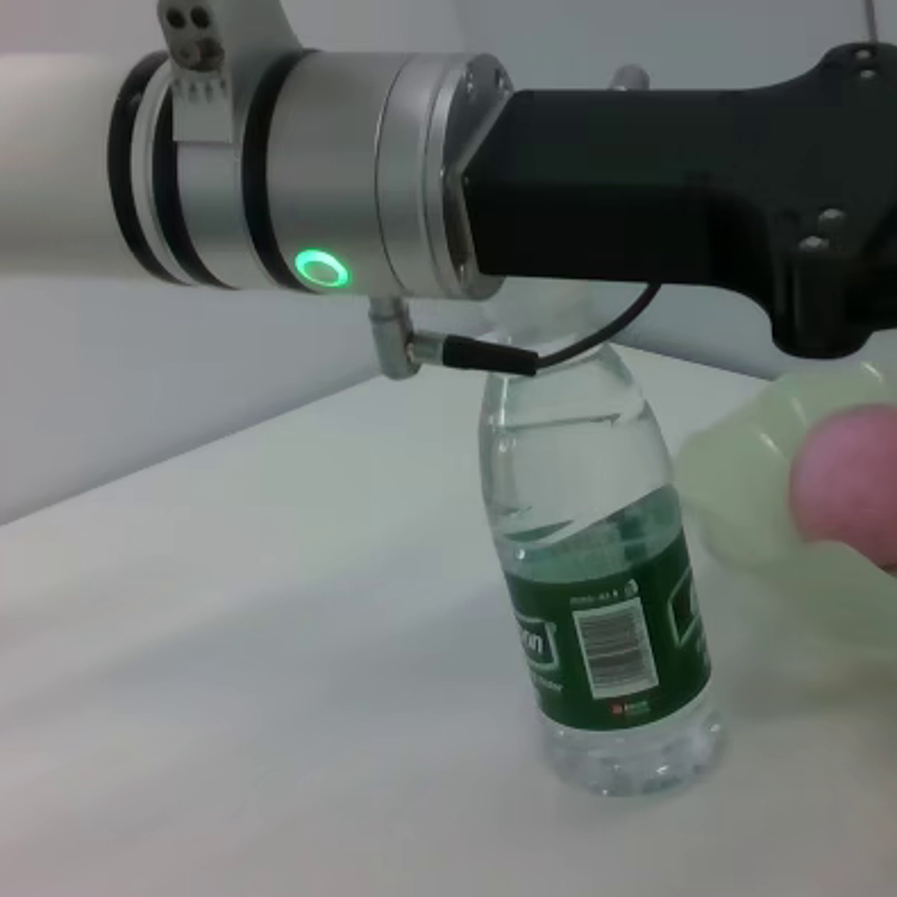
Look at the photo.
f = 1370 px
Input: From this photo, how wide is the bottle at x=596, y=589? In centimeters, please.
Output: 5.6 cm.
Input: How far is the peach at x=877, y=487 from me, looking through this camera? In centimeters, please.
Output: 51.5 cm.
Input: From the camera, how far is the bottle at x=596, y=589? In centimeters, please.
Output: 41.5 cm.
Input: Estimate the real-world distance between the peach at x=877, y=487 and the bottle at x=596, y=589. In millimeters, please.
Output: 151 mm.
